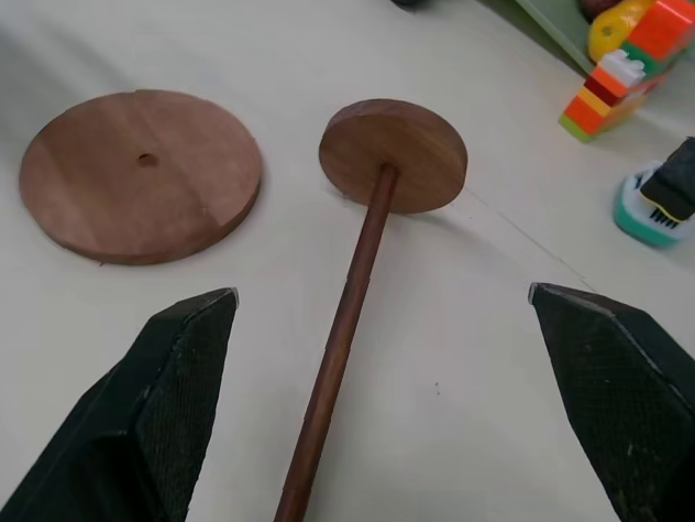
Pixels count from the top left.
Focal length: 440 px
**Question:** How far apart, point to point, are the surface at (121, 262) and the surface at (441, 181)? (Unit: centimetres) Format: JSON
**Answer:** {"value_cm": 19}

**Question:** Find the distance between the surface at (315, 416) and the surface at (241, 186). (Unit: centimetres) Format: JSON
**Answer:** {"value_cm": 16}

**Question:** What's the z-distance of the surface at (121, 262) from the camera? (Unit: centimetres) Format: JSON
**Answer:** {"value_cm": 24}

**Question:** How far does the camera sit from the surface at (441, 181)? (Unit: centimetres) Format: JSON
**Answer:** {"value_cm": 25}

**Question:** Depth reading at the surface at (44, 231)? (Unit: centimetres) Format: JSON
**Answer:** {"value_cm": 24}

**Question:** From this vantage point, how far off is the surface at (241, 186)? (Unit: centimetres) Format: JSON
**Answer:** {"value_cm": 28}

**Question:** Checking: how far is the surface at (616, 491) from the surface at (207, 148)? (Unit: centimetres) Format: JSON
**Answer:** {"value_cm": 28}

